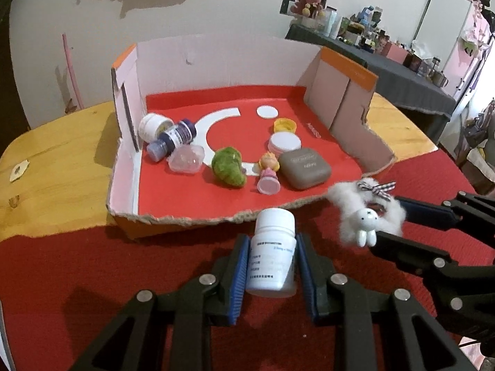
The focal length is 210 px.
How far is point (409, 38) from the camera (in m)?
1.278
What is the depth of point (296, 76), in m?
0.324
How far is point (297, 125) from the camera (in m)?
0.309
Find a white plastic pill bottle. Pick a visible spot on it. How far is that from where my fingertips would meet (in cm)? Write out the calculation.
Where the fingertips would meet: pixel (272, 240), depth ≈ 13.1 cm
White plastic pill bottle: pixel (274, 250), depth ≈ 10.8 cm
Ahead = object depth − fingertip depth = 10.8 − 13.1 = -2.3 cm
Right of the fingertips ≈ 0.1 cm
Down from the fingertips ≈ -0.1 cm
Straight-line distance = √(ahead² + right² + down²) = √((-2.3)² + 0.1² + (-0.1)²) = 2.3 cm
